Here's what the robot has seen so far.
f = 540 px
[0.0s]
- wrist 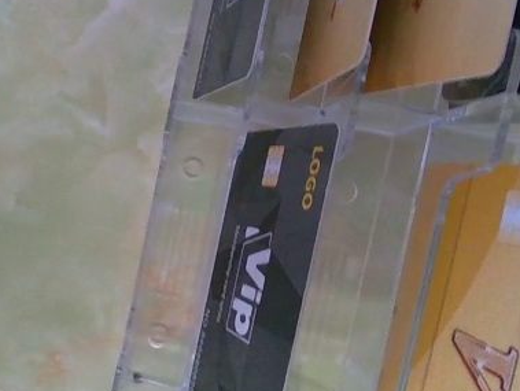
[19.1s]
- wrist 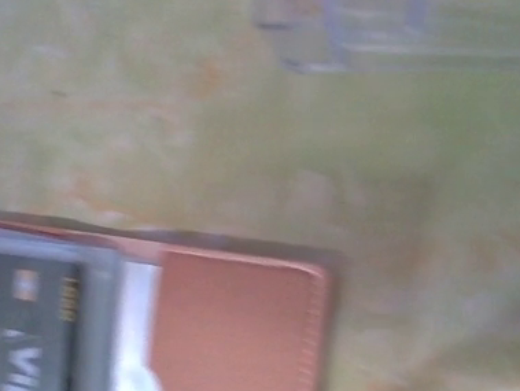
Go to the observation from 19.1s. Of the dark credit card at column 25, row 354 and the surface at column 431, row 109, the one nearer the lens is the surface at column 431, row 109.
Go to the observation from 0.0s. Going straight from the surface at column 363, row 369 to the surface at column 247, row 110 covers 101 mm.
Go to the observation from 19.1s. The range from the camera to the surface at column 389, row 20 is 166 mm.
